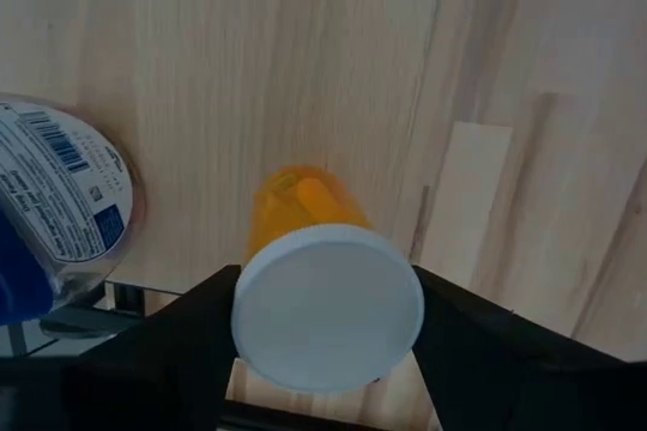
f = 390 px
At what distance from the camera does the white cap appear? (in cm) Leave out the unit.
8.9

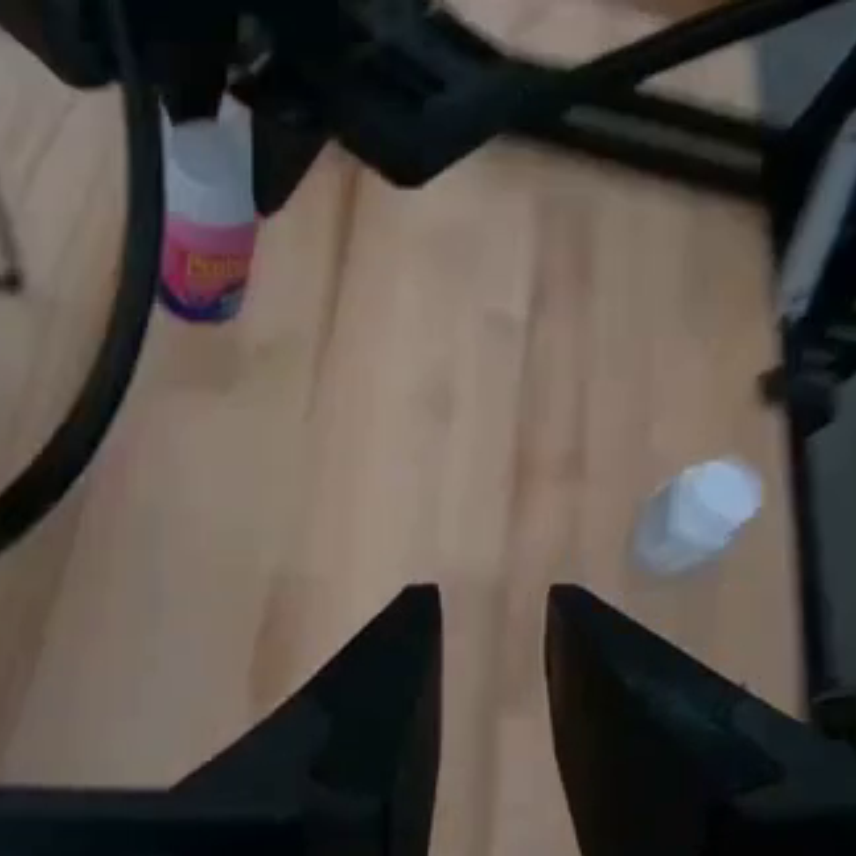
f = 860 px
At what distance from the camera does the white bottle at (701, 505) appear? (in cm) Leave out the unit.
47.8

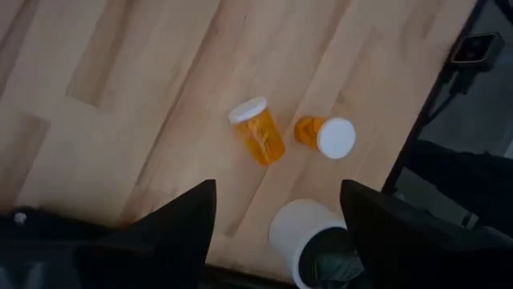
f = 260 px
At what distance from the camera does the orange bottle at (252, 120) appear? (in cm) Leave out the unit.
27.2

